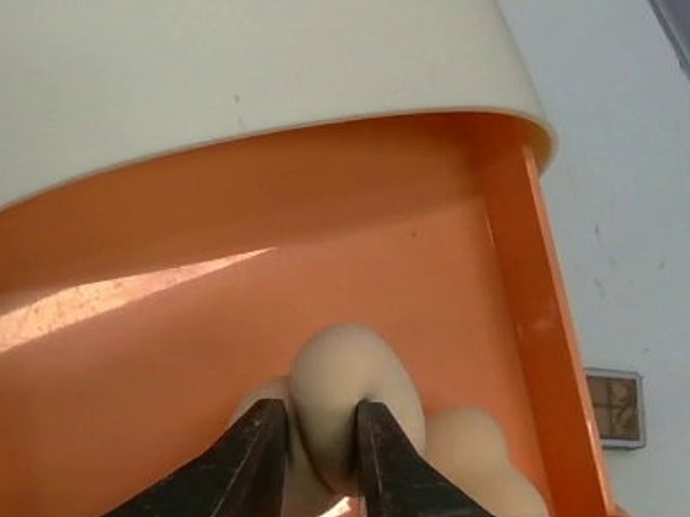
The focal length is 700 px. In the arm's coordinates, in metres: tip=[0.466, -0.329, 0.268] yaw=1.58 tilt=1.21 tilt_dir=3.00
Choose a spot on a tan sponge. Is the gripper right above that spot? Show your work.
Tan sponge: pixel (345, 371)
Where the gripper would land: (320, 416)
Gap right in the image: about 0.003 m
Gap up in the image: about 0.009 m
Image right, in the arm's axes = (cos(yaw), sin(yaw)) = (cos(1.58), sin(1.58)) = (-0.009, 1.000)
Image up, in the arm's axes = (-sin(yaw), cos(yaw)) = (-1.000, -0.009)
Move = gap right * image right + gap up * image up = 0.003 * (-0.009, 1.000) + 0.009 * (-1.000, -0.009) = (-0.009, 0.003) m
Goal = tip + move = (0.466, -0.329) + (-0.009, 0.003) = (0.457, -0.326) m
Distance to move = sqrt((-0.009)^2 + 0.003^2) = 0.009 m
Lined up (within 0.02 m)? 0.009 < 0.02, so yes
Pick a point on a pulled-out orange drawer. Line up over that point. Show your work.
Pulled-out orange drawer: pixel (149, 352)
Where the gripper would land: (320, 416)
Gap right in the image: about -0.033 m
Gap up in the image: about 0.028 m
Image right, in the arm's axes = (cos(yaw), sin(yaw)) = (cos(1.58), sin(1.58)) = (-0.009, 1.000)
Image up, in the arm's axes = (-sin(yaw), cos(yaw)) = (-1.000, -0.009)
Move = gap right * image right + gap up * image up = -0.033 * (-0.009, 1.000) + 0.028 * (-1.000, -0.009) = (-0.028, -0.033) m
Goal = tip + move = (0.466, -0.329) + (-0.028, -0.033) = (0.438, -0.362) m
Distance to move = sqrt((-0.028)^2 + (-0.033)^2) = 0.043 m
Lined up already (within 0.02 m)? 0.043 >= 0.02, so no
